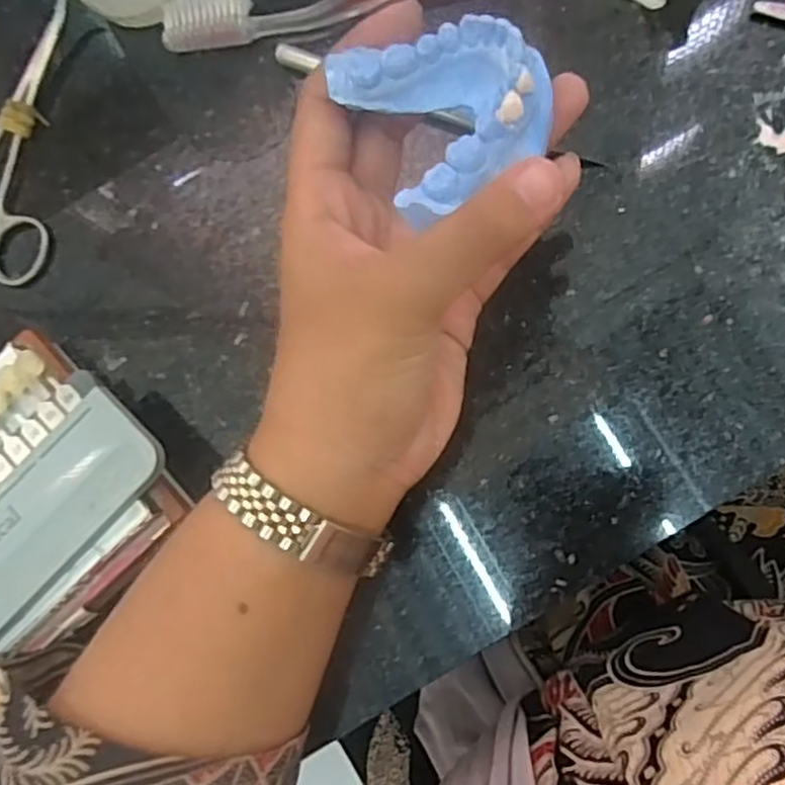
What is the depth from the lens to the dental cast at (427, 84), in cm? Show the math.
Edge pixels: (394, 202), (552, 107)
Actual span across the line of sight ≈ 5.2 cm
Span in the image = sqrt((552 - 394)^2 + (202 - 107)^2) = 184 px
Focal length ≈ 700 px
Distance from the camera = focal length * actual span / span in the image = 700 * 5.2 / 184 = 19.8 cm
